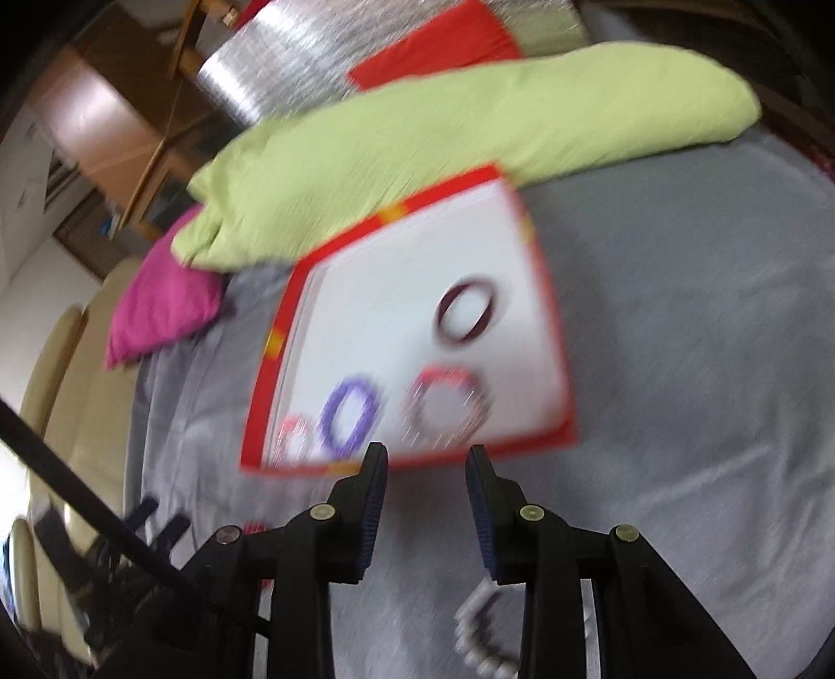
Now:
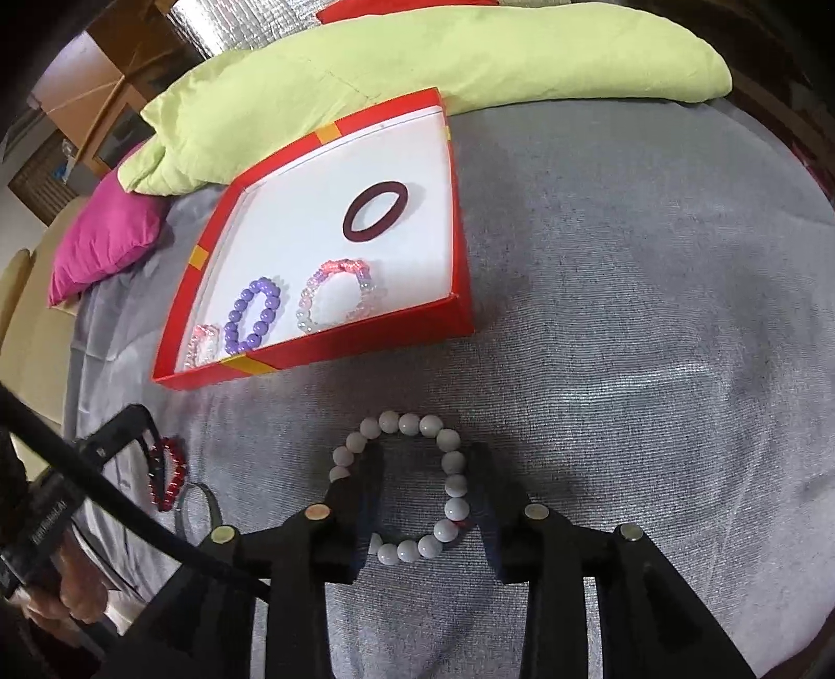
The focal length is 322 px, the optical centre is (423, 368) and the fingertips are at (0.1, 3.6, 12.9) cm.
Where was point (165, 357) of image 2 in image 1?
[251, 446]
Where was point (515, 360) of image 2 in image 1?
[614, 468]
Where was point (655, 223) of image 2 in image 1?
[723, 303]
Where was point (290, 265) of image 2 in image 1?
[383, 361]
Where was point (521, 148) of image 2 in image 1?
[592, 229]
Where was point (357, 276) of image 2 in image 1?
[461, 384]
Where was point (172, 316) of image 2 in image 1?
[254, 404]
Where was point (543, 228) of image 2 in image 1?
[629, 327]
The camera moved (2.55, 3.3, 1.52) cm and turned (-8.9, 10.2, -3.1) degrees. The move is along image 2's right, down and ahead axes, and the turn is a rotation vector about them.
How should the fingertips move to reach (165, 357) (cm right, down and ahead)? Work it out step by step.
Same point in image 1: (251, 446)
Lens distortion: too large to triangulate
Depth by eye: about 21.9 cm
Right of the camera: about -23.1 cm
Down from the camera: about -1.0 cm
From the fingertips = (right, down, depth) - fingertips = (-23.1, -1.0, 21.9) - (0.1, 3.6, 12.9) = (-23.2, -4.6, 9.0) cm
Between the fingers? no
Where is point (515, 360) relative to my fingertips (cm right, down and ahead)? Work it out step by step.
Same point in image 1: (614, 468)
Lens distortion: too large to triangulate
Depth by eye: about 13.4 cm
Right of the camera: about 4.0 cm
Down from the camera: about -0.3 cm
From the fingertips = (right, down, depth) - fingertips = (4.0, -0.3, 13.4) - (0.1, 3.6, 12.9) = (3.9, -3.9, 0.5) cm
Between the fingers? no
